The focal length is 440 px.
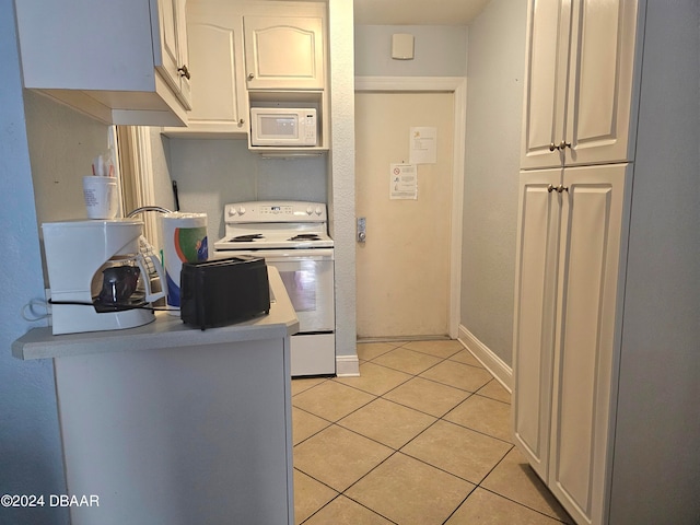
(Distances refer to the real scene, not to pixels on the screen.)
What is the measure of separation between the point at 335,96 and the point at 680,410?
2328 mm

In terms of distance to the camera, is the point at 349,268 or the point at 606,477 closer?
the point at 606,477

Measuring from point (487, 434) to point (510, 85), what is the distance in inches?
78.2

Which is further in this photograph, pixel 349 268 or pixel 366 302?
pixel 366 302

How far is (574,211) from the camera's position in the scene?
57.8 inches

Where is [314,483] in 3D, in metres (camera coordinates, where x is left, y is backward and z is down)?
(0.15, -1.88, 0.95)

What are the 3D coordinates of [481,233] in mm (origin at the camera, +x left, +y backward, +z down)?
(-938, -3113, -206)

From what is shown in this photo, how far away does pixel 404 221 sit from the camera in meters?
3.52

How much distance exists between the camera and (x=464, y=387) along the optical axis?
2775mm

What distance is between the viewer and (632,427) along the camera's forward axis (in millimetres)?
1341

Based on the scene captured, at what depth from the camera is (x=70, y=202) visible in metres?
1.17

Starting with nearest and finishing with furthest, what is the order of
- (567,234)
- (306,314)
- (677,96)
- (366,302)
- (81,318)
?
(81,318), (677,96), (567,234), (306,314), (366,302)

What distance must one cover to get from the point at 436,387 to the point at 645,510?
1.43 metres

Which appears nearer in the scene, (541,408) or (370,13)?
(541,408)

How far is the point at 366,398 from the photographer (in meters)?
2.64

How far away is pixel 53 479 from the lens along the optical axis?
3.41 ft

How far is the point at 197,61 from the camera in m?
2.78

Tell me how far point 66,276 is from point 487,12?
3.02m

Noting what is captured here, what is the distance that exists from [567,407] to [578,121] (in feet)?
3.22

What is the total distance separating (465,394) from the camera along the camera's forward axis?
2.68m

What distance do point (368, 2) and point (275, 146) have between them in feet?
3.61

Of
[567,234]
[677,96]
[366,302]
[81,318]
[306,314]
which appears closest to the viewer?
[81,318]

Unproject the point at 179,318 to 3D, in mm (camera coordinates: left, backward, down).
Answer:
(416, -1070, 138)
